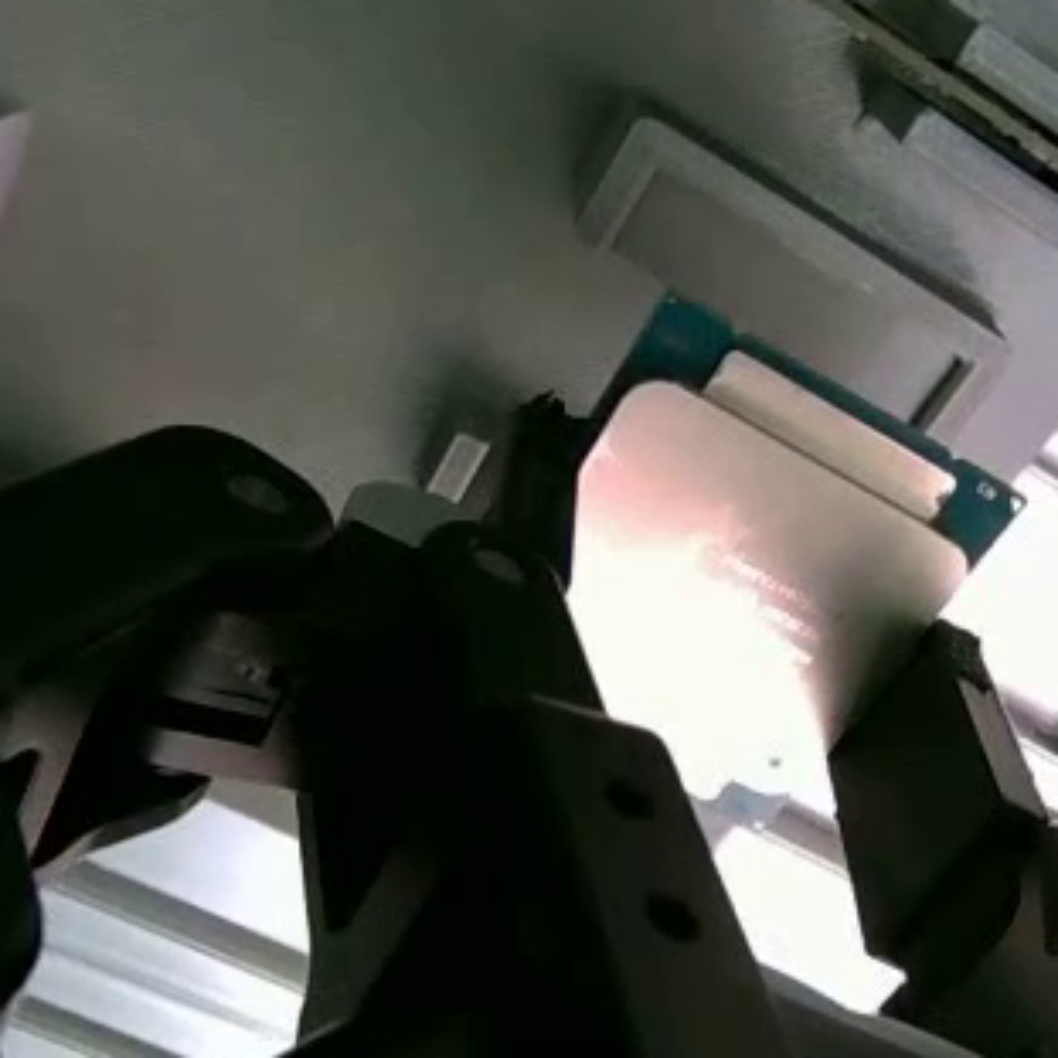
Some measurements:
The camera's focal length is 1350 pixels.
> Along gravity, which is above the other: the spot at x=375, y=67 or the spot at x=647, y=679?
the spot at x=647, y=679
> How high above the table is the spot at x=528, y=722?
about 109 mm
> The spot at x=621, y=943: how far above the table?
about 128 mm
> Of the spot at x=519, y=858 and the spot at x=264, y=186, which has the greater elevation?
the spot at x=519, y=858
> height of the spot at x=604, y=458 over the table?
about 55 mm
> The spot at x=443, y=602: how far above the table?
about 90 mm
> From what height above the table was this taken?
about 182 mm
